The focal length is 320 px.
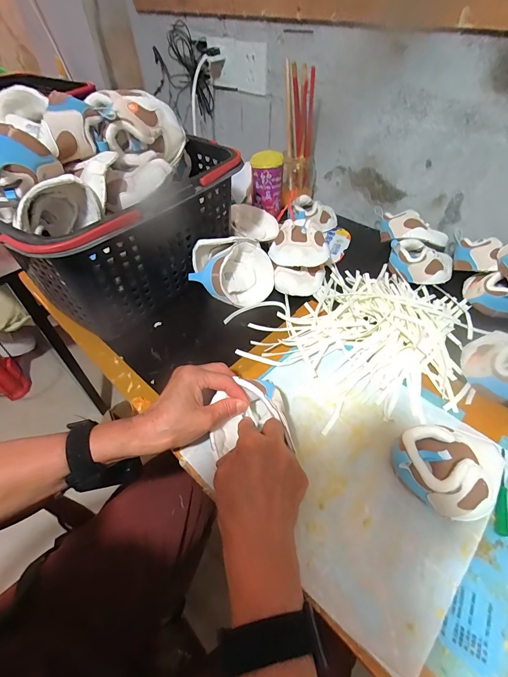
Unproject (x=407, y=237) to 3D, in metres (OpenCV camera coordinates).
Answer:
(0.274, -0.180, 0.580)

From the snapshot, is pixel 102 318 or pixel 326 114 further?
pixel 326 114

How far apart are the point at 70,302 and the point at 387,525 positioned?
1.535 feet

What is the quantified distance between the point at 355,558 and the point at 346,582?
21 mm

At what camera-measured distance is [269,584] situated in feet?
0.74

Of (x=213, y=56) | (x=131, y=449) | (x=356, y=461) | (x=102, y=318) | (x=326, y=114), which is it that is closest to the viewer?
(x=131, y=449)

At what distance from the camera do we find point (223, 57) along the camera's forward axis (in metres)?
0.74

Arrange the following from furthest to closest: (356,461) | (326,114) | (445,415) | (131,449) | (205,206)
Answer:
(326,114), (205,206), (445,415), (356,461), (131,449)

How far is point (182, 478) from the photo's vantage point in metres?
0.51

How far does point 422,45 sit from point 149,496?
80.6 cm

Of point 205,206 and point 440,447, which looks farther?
point 205,206

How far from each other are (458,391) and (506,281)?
0.718 ft

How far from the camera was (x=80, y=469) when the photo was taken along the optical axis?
0.31m

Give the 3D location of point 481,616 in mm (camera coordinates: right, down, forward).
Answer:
(190, 233, 271)

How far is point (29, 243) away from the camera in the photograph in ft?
1.14

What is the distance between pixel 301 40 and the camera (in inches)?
24.42

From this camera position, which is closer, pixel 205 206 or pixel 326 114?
pixel 205 206

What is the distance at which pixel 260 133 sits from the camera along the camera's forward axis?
79.0cm

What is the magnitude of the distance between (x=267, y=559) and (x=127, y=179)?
0.44 metres

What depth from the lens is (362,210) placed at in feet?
2.35

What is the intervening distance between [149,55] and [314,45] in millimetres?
520

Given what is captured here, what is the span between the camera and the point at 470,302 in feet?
1.72

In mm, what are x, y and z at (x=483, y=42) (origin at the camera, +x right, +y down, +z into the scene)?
(320, -414, 454)
